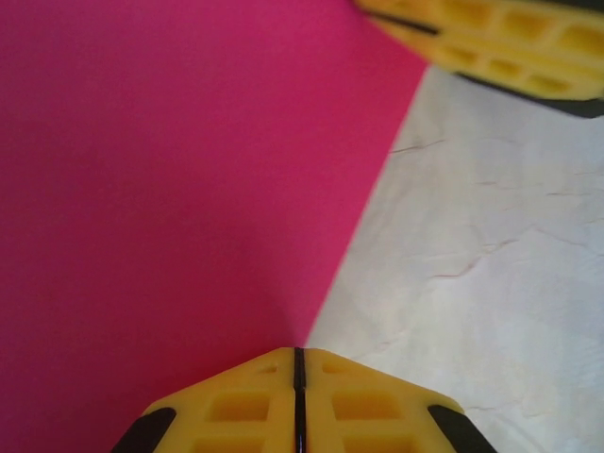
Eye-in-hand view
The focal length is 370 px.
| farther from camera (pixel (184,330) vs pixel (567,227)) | pixel (567,227) |
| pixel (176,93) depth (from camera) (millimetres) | 72 |
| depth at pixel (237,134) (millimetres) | 80 |
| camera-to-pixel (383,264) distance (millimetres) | 113 |
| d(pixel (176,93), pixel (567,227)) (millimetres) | 192 |
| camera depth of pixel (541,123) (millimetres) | 153 |
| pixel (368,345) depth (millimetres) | 115 |
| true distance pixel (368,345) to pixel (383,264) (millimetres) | 26 |
